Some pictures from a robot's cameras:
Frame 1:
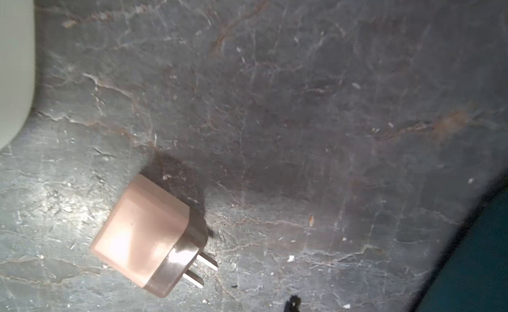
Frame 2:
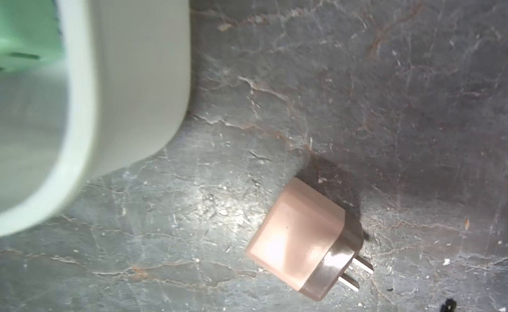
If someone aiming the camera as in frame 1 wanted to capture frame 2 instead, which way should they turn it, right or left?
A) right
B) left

B)

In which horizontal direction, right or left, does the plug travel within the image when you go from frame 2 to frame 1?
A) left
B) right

A)

